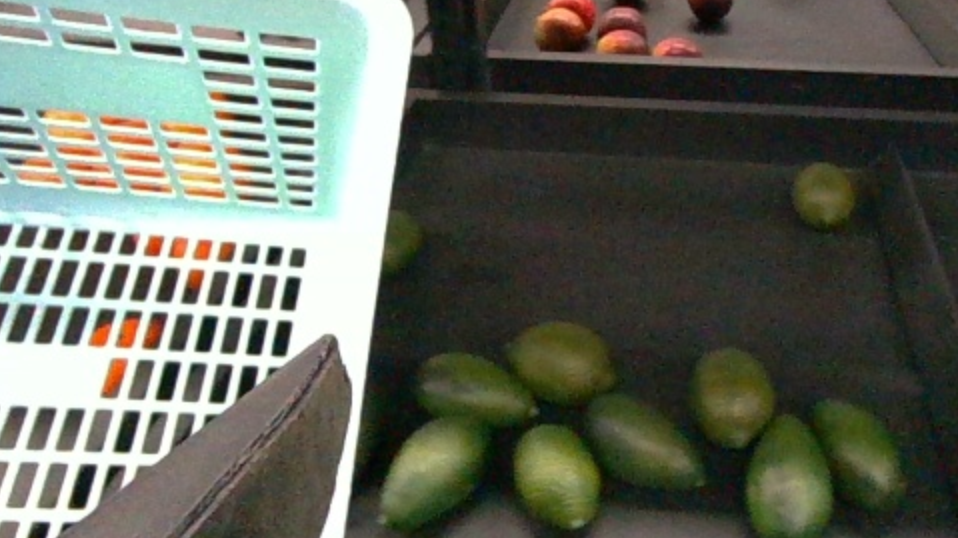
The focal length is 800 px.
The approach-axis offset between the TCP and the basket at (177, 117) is 29.3 centimetres.
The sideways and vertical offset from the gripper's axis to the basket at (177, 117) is 22.4 centimetres to the left and 10.8 centimetres down.
